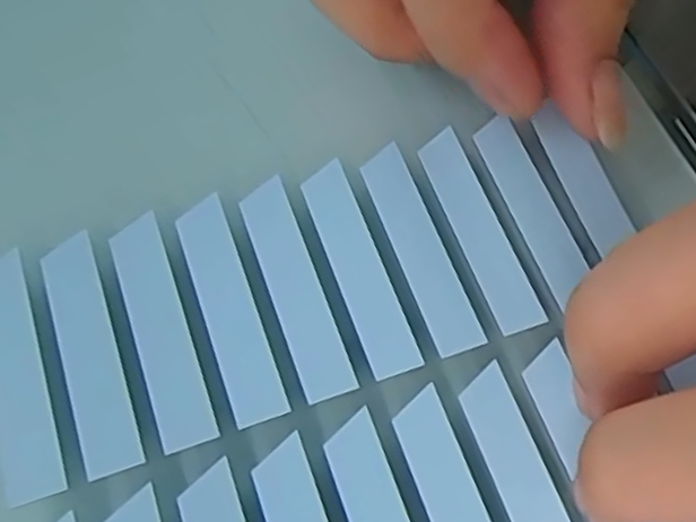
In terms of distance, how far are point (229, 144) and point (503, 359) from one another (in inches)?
23.31

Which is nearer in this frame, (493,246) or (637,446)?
(637,446)

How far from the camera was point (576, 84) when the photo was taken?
14.1 centimetres

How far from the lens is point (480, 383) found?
13.0 centimetres

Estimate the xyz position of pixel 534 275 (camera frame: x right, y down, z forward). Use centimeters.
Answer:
(3.3, 0.3, 13.9)

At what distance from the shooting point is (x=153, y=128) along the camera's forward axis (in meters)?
0.659

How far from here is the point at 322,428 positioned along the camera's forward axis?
12.6 centimetres

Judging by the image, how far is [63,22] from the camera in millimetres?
558

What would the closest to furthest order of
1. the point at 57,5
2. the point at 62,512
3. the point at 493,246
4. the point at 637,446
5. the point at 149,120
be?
the point at 637,446 < the point at 62,512 < the point at 493,246 < the point at 57,5 < the point at 149,120

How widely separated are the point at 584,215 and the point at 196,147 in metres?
0.576

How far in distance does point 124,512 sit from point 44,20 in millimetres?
509

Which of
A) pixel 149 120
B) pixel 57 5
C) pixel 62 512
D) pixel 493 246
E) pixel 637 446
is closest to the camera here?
pixel 637 446

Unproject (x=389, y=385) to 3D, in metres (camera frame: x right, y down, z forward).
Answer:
(0.007, 0.021, 0.129)

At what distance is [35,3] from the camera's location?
0.535m

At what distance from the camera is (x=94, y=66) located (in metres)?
0.593

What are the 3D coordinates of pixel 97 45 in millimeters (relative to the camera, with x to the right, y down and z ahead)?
(-181, -156, 578)

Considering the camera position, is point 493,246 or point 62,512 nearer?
point 62,512

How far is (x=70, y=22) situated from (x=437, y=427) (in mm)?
518

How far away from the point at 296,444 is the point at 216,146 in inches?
23.35

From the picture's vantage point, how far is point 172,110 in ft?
2.134

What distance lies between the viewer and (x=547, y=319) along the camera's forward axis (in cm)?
13.4

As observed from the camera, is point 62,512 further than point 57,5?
No

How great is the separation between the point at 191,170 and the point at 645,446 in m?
0.652
